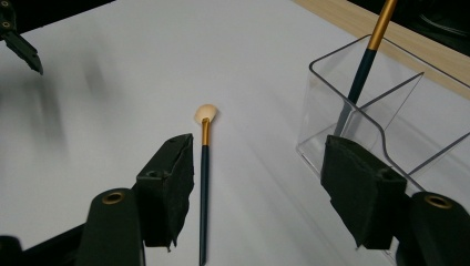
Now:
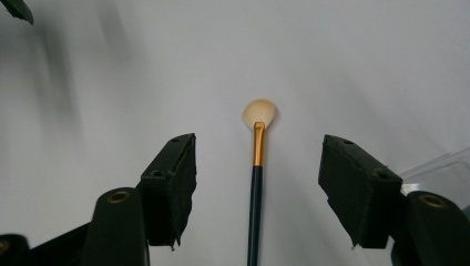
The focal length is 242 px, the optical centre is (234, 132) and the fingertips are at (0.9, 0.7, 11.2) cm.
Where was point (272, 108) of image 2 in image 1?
[214, 108]
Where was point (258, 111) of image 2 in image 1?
[204, 111]
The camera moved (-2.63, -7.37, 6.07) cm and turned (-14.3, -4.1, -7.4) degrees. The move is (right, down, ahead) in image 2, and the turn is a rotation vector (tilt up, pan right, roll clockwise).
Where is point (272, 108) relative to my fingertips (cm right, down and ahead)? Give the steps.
In image 1: (214, 108)
Lens distortion: small
Corrected for the turn = (214, 108) rotated by (14.3, 4.1, 7.4) degrees = (238, 43)
Shift in y = 43 - 108 = -65 px
Pixels from centre = 43 - 132 = -89 px
Depth = (focal length * move down - pixels from centre * move ahead) / shift = (242 * (-7.37) - (-89) * 6.07) / (-65) = (-1783.54 - (-540.23)) / (-65) = -1243.31 / (-65) = 19.1 cm
Right of the camera = (x - centre x) * depth / focal length = (272 - 234) * 19.1 / 242 = 3.0 cm
Down from the camera = (y - centre y) * depth / focal length = (108 - 132) * 19.1 / 242 = -1.9 cm
From the fingertips = (right, down, depth) - fingertips = (3.0, -1.9, 19.1) - (0.9, 0.7, 11.2) = (2.1, -2.6, 7.9) cm
Would the fingertips close on that exact spot? no
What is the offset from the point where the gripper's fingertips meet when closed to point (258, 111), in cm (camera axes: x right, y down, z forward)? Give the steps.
In image 1: (204, 111)
Lens distortion: small
Corrected for the turn = (204, 111) rotated by (14.3, 4.1, 7.4) degrees = (227, 45)
Shift in y = 45 - 111 = -66 px
Pixels from centre = 45 - 132 = -87 px
Depth = (focal length * move down - pixels from centre * move ahead) / shift = (242 * (-7.37) - (-87) * 6.07) / (-66) = (-1783.54 - (-528.09)) / (-66) = -1255.45 / (-66) = 19.0 cm
Right of the camera = (x - centre x) * depth / focal length = (258 - 234) * 19.0 / 242 = 1.9 cm
Down from the camera = (y - centre y) * depth / focal length = (111 - 132) * 19.0 / 242 = -1.6 cm
From the fingertips = (right, down, depth) - fingertips = (1.9, -1.6, 19.0) - (0.9, 0.7, 11.2) = (1.0, -2.3, 7.8) cm
Would the fingertips close on that exact spot? no
